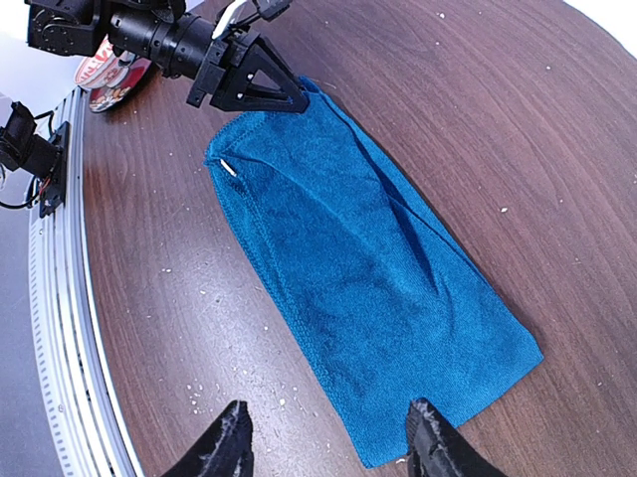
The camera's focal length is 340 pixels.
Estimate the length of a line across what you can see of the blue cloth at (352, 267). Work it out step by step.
Real span: about 14.1 cm
Edges: (279, 309), (438, 220)
Span in the image = sqrt((438 - 279)^2 + (309 - 220)^2) = 182 px
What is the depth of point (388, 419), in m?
0.206
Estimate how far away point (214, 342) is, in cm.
27.4
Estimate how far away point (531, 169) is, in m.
0.243
